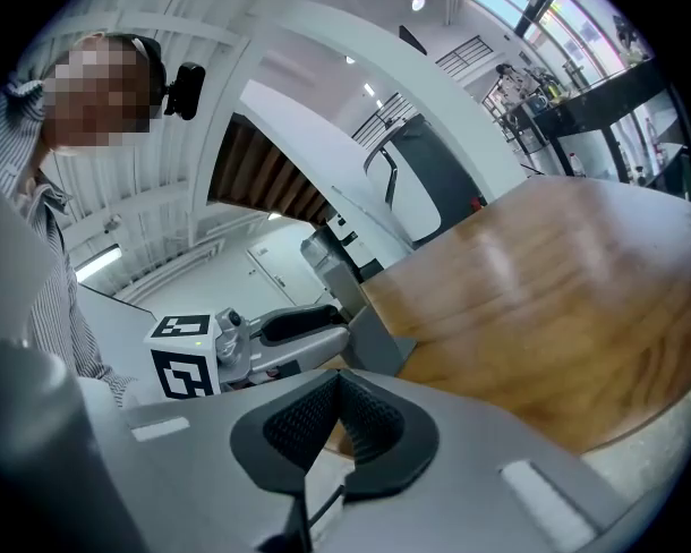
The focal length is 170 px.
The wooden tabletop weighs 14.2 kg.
[request] Depth reading at the spot at (376,334), in m? Return JSON.
[reply] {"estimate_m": 0.20}
[request] How far is the point at (358,350) from where the picture was taken, in m? Return JSON.
[reply] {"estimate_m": 0.19}
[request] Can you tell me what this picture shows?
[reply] It shows a fisheye view from a gripper over a glossy wooden table, with a person in a striped shirt and a marker-covered cube on the left.
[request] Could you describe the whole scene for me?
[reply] A gripper with dark textured fingers is in the foreground, beside a shiny brown wooden tabletop. On the left is a person in a striped shirt wearing a head strap with a black device, near a cube with black-and-white markers. Behind them is a bright, white-walled room with a high ceiling, railings and large windows.
[request] What's the z-distance of the point at (356,129) from the camera, in m? Return JSON.
[reply] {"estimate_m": 5.20}
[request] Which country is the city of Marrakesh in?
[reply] Marrakesh is in Morocco.
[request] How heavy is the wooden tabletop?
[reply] 14.2 kg
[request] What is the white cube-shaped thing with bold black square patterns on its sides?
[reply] It is a cube covered in black-and-white fiducial markers, used for visual tracking.
[request] Find the distance between the point at (409,169) and the camera. (Unit: m) Return JSON.
[reply] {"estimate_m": 1.09}
